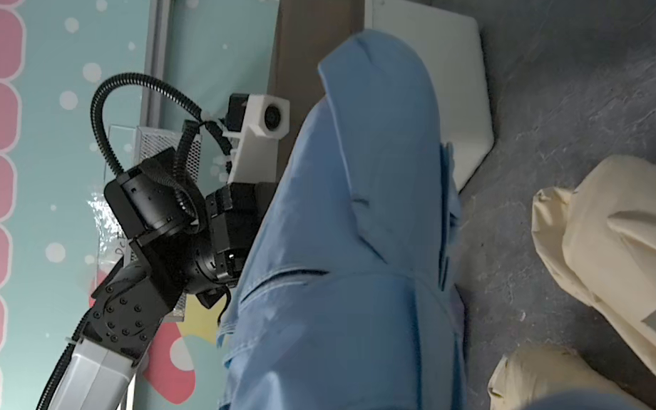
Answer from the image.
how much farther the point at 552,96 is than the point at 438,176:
0.251 m
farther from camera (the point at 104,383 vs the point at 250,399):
the point at 104,383
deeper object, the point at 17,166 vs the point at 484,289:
the point at 17,166
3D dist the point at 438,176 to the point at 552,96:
0.301 m
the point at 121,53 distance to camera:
0.789 m
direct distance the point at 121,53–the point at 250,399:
0.808 m
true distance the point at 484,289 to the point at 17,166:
0.742 m
